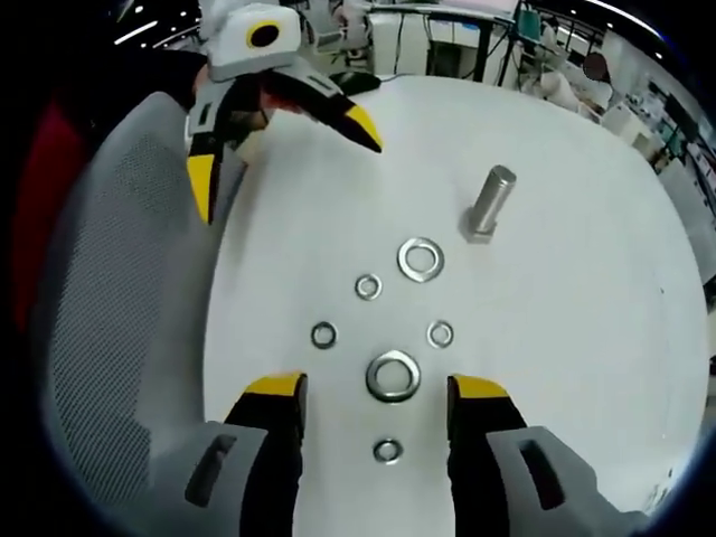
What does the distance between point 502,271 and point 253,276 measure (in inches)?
8.06

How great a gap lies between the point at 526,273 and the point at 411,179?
0.448ft

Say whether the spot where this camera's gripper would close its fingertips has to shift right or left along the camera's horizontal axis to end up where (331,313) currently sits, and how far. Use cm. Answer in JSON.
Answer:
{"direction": "left", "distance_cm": 2.8}

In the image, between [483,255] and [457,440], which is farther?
[483,255]

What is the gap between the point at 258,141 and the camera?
0.267 metres

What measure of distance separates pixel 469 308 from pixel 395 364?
2.61 inches

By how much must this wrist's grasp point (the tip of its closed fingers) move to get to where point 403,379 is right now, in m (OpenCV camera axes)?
(0.021, 0.008, 0.018)

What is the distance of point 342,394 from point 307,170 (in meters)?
0.213

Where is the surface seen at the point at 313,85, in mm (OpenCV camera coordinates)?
(-45, -164, 154)

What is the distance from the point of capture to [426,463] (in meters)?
0.118

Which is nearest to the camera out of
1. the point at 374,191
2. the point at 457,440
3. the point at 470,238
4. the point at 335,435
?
the point at 457,440

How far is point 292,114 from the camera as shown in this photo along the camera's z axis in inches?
11.41

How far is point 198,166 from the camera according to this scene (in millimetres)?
117

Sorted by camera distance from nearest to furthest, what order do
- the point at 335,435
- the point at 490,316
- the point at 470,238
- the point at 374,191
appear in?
the point at 335,435 < the point at 490,316 < the point at 470,238 < the point at 374,191

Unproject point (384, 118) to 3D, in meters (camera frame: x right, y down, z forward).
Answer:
(0.024, -0.207, 0.265)

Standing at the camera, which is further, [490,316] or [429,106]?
[429,106]

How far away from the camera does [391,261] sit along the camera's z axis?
0.587 feet

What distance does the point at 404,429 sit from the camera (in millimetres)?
130

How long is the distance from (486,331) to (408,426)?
85 mm

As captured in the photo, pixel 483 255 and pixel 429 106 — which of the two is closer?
pixel 483 255

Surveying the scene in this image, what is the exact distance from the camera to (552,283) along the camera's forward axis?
161 mm

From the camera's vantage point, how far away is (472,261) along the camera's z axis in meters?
0.174

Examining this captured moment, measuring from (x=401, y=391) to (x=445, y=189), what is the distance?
0.582 feet

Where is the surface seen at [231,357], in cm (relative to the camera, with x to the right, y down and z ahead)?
(-10.5, 6.5, 15.6)

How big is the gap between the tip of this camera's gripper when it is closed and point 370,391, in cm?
2.2

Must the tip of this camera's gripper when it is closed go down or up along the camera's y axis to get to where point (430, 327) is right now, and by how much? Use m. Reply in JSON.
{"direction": "up", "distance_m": 0.025}

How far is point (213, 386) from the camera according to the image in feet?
0.480
